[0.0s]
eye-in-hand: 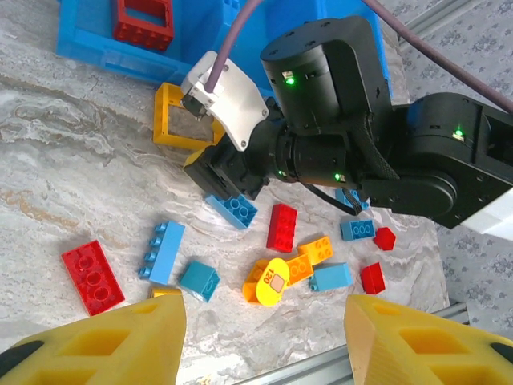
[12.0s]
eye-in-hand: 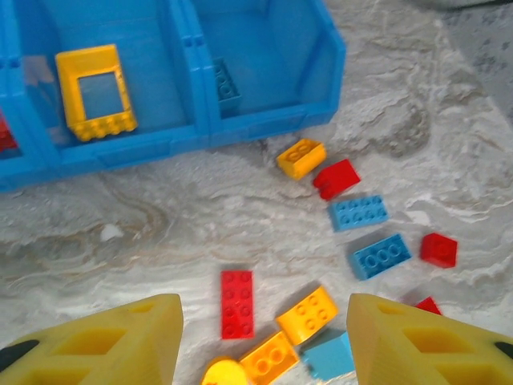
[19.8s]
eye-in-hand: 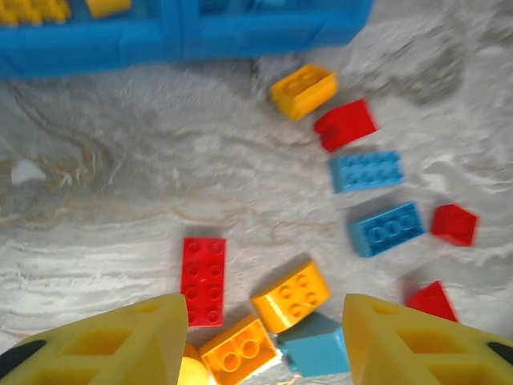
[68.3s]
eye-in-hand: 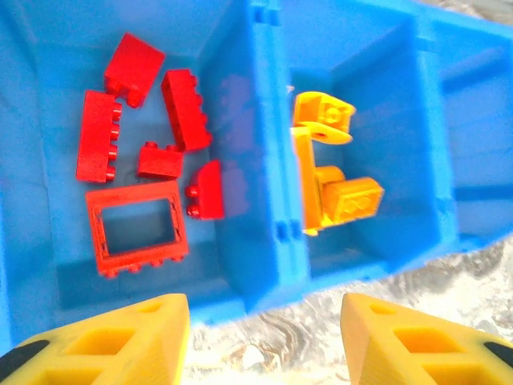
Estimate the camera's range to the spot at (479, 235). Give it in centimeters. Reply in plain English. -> Close to 36.5 centimetres.
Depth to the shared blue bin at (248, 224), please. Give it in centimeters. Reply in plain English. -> I'd say 21.9 centimetres.
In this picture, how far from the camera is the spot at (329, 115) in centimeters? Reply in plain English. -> Close to 30.1 centimetres.
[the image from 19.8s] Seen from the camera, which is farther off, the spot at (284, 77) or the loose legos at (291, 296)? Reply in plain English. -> The spot at (284, 77) sits farther back.
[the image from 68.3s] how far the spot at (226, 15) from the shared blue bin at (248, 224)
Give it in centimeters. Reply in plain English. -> It's about 14.7 centimetres.
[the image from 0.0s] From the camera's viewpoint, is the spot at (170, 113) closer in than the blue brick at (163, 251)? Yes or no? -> no
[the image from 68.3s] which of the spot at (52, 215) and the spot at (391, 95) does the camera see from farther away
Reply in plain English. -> It's the spot at (391, 95).
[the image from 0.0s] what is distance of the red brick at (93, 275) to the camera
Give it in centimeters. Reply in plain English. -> Its depth is about 28.8 centimetres.
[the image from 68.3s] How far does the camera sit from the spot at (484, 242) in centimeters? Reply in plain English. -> About 36.2 centimetres from the camera.
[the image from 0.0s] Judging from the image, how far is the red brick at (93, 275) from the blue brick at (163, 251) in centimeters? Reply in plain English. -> About 6.6 centimetres apart.
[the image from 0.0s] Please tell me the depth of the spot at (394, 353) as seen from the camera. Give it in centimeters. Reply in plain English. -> Close to 6.0 centimetres.
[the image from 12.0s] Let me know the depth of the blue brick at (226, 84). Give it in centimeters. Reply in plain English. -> Roughly 39.2 centimetres from the viewpoint.
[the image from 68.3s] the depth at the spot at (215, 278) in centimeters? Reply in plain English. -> Somewhere near 28.1 centimetres.
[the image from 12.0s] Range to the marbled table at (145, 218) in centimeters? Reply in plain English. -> The camera is 33.6 centimetres from the marbled table at (145, 218).
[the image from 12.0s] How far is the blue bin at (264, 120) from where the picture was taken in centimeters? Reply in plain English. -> It's 34.2 centimetres away.
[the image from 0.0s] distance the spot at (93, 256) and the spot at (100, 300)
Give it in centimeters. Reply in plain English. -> It comes to 4.1 centimetres.
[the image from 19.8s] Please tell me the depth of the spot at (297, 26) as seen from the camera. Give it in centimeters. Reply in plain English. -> It's about 24.2 centimetres away.
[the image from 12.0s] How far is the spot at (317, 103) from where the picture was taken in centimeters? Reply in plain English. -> Depth: 36.0 centimetres.
